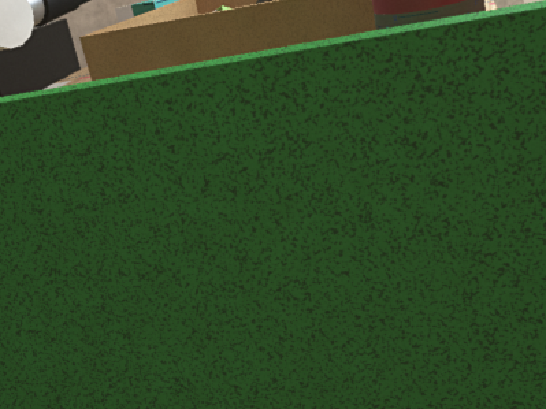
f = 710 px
| depth of the spot at column 115, row 67 (millimetres) | 827 |
| proximity winner the spot at column 346, row 23 vs the spot at column 45, row 183 | spot at column 45, row 183 |
| farther object (the spot at column 13, row 211 | the spot at column 162, row 12) | spot at column 162, row 12 |
| depth at the spot at column 175, row 43 (millimetres) | 784 |
| the spot at column 249, row 45 distance from viewpoint (millimetres) | 753 |
